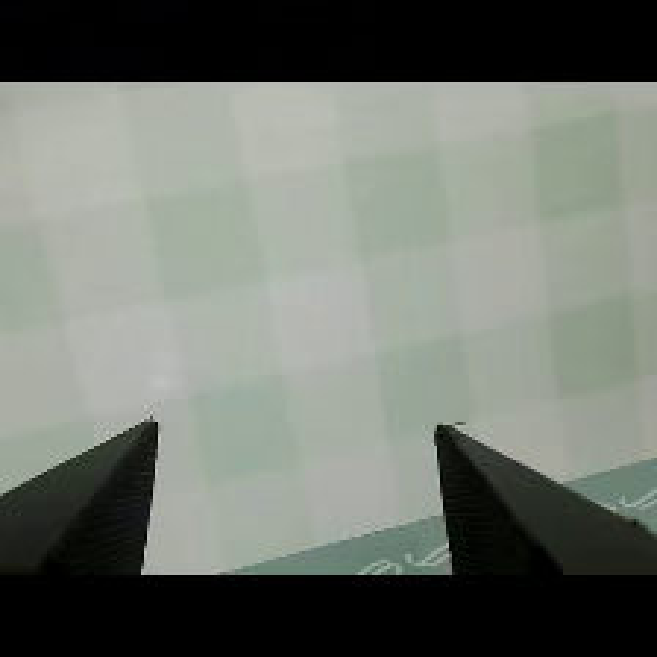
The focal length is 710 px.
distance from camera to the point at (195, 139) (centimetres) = 26.4
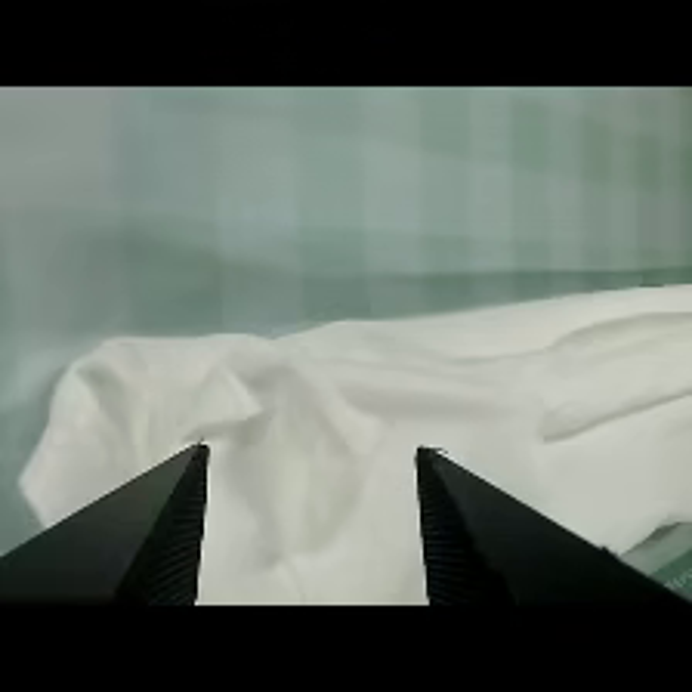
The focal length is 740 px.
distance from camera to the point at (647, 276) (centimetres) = 51.1
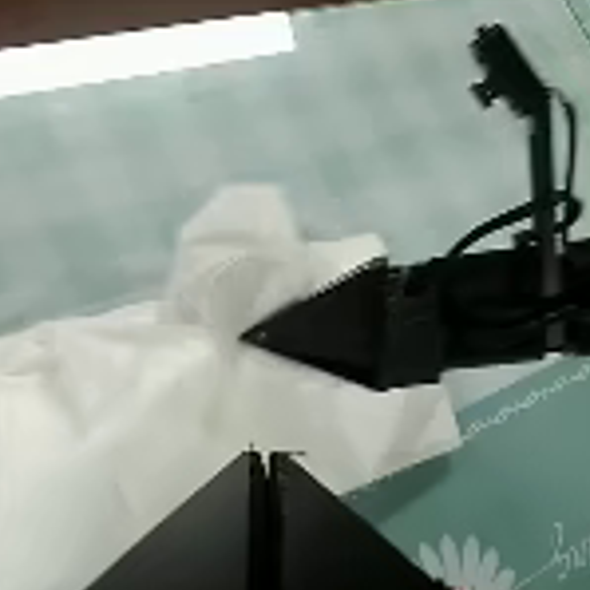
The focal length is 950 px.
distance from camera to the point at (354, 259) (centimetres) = 73.1
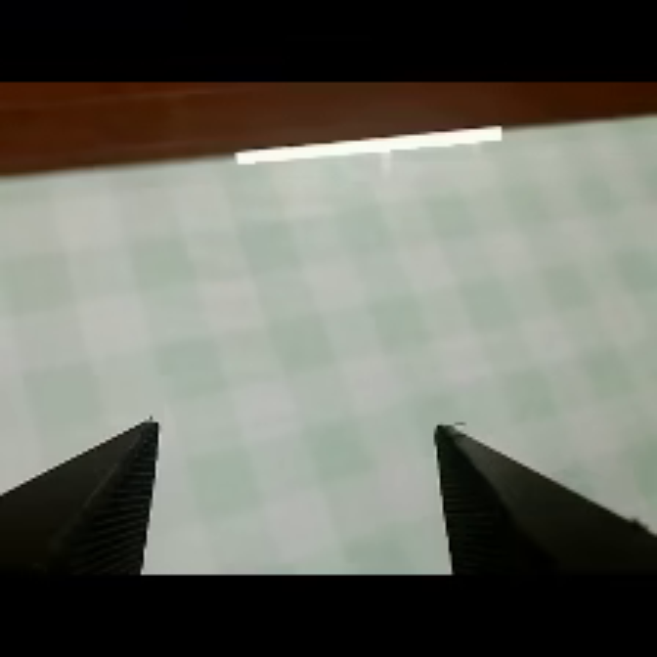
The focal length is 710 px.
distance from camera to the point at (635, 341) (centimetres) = 57.0
